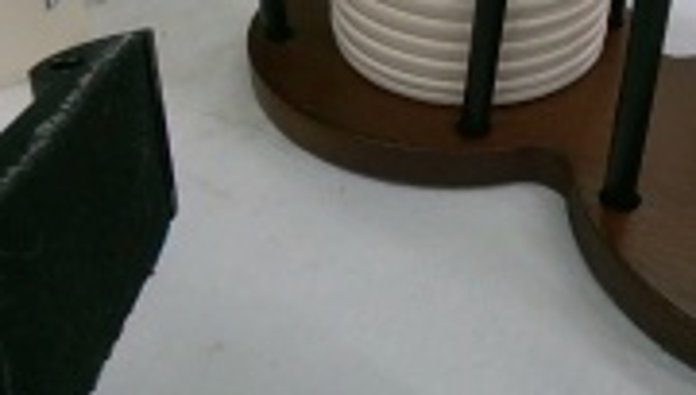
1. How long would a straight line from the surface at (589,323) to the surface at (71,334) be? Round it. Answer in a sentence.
The estimated distance from the surface at (71,334) to the surface at (589,323) is 4 inches.
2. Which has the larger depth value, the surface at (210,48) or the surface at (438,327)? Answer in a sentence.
Ranking the surface at (210,48) and the surface at (438,327) by depth, the farther comes out as the surface at (210,48).
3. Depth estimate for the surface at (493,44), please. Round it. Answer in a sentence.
The surface at (493,44) has a depth from the camera of 7 inches.
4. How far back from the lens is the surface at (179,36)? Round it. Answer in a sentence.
The distance from the camera to the surface at (179,36) is 10 inches.
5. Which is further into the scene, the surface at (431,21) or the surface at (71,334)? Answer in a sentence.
From the camera's viewpoint, the farther of the surface at (431,21) and the surface at (71,334) is the surface at (431,21).
